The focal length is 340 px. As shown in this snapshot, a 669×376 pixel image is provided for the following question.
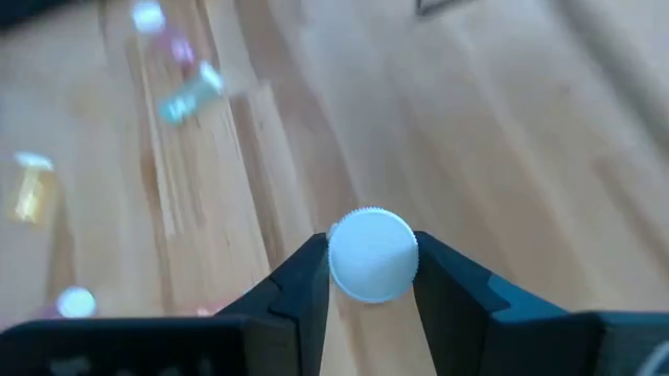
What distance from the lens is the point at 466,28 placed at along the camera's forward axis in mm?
313

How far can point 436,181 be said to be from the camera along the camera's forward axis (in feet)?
0.904

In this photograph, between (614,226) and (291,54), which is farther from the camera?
(291,54)

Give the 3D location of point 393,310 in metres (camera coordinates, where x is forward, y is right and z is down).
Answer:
(0.252, 0.038, 0.091)

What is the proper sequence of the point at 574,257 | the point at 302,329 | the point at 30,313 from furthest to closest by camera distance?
the point at 30,313 → the point at 574,257 → the point at 302,329

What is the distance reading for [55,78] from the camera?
1.279 feet

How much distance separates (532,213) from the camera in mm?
255

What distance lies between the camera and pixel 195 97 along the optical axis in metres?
0.338

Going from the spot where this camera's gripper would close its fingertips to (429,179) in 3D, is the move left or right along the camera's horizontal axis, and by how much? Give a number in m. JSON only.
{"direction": "right", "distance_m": 0.061}

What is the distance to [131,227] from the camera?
31.4 centimetres

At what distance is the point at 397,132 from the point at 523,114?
0.339 ft

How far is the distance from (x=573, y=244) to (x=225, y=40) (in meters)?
0.374

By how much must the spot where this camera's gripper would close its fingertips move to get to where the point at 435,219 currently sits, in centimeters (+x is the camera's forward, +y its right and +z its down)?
(15.7, 6.3, 0.7)

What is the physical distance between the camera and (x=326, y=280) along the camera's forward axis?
0.292 feet

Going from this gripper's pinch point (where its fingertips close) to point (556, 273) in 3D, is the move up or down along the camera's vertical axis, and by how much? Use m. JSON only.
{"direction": "down", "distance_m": 0.042}

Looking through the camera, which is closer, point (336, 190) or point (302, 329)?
point (302, 329)

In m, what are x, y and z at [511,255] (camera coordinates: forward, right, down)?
(0.249, 0.125, 0.050)

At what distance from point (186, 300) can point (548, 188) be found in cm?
30.5

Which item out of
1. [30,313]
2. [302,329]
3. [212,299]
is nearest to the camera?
[302,329]

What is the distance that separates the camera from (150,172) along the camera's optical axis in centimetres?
32.8

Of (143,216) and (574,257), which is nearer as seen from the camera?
(574,257)

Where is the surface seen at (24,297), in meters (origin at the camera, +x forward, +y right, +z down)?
(0.311, -0.294, 0.101)

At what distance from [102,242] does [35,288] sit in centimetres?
7.5

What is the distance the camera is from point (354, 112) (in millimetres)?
308

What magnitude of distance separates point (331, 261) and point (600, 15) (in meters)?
0.347

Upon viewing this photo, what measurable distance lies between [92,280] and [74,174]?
115mm

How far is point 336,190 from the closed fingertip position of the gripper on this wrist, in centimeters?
18.1
